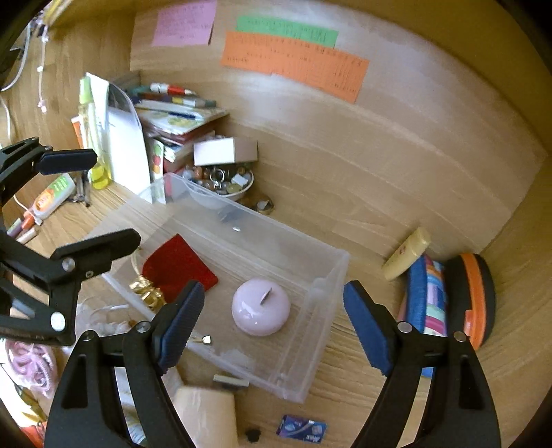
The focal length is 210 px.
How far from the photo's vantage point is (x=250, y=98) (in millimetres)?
274

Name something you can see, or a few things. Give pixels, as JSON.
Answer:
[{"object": "clear plastic bin", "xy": [324, 275]}, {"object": "gold tie", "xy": [148, 293]}]

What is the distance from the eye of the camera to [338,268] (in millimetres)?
222

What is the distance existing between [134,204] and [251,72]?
24.2 centimetres

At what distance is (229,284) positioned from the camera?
0.836 feet

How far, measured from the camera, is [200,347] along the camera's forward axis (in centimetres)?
13.5

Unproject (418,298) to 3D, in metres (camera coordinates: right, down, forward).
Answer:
(0.197, 0.094, 0.227)

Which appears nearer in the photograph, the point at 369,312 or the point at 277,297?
the point at 369,312

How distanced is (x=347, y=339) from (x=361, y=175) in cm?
22.7

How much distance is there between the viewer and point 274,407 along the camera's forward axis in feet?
0.539

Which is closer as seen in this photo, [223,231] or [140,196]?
[140,196]

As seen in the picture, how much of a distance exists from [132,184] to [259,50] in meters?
0.298

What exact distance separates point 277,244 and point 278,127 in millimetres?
171

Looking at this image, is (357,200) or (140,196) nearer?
(140,196)

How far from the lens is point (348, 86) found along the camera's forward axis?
0.212 m

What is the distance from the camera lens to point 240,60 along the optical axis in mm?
237

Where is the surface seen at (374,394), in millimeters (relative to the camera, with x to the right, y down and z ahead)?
(126, 206, 182)

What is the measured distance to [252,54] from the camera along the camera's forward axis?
22.6 cm
